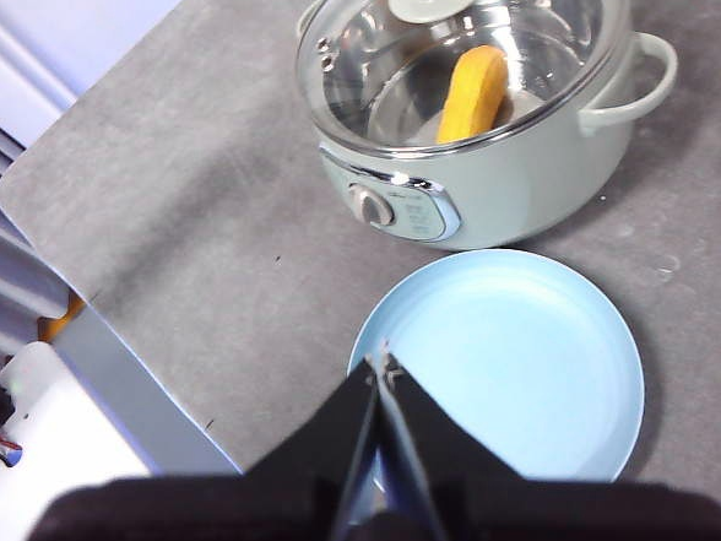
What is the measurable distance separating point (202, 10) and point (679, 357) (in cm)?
75.9

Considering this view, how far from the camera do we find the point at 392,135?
1.599 ft

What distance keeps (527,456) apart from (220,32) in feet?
2.195

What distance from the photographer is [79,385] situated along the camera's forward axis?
57.6 cm

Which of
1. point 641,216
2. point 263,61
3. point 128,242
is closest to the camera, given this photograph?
point 641,216

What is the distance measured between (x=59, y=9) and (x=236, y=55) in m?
0.889

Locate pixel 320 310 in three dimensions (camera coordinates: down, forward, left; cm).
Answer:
(3.5, 47.9, 3.4)

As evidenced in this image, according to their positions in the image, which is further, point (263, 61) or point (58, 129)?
point (58, 129)

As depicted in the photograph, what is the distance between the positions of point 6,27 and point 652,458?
1547mm

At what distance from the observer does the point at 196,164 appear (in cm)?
63.6

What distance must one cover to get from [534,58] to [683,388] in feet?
0.932

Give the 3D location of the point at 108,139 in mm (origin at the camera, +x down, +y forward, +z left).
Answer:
(-169, 726, 324)

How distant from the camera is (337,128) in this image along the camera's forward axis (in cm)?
39.0

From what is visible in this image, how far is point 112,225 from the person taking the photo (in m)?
0.638

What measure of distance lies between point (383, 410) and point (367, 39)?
0.409 meters

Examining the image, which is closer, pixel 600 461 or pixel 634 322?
pixel 600 461

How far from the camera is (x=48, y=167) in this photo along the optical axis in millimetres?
744

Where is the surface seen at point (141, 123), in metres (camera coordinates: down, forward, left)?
(-0.188, 0.717, 0.279)

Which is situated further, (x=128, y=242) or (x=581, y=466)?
(x=128, y=242)

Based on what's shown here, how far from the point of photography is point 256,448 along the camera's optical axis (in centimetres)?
43.8

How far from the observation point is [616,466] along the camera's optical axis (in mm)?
323

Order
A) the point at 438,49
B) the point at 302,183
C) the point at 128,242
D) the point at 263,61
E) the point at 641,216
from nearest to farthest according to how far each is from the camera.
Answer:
the point at 641,216 → the point at 438,49 → the point at 302,183 → the point at 128,242 → the point at 263,61

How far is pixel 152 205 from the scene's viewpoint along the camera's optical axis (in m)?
0.630
